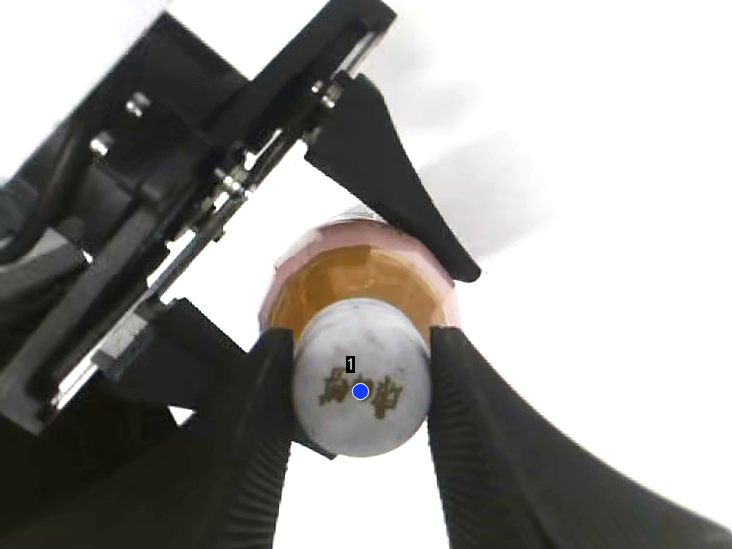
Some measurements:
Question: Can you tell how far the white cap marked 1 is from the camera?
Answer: 0.11m

